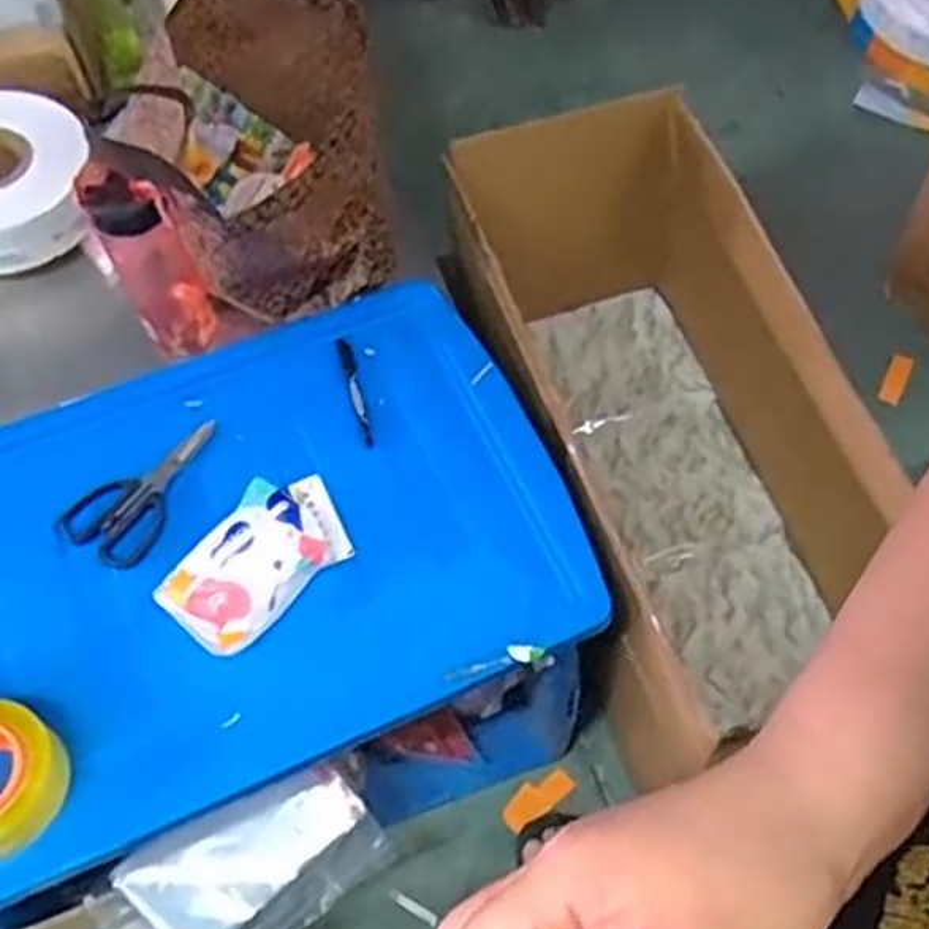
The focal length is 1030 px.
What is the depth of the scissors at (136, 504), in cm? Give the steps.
Edge pixels: (61, 536), (215, 423)
Real span across the line of sight ~ 18.0 cm
Span in pixels = sqrt((215 - 61)**2 + (536 - 423)**2) = 191 px
Distance = focal length * real span / span in pixels = 1030 * 18.0 / 191 = 97.1 cm
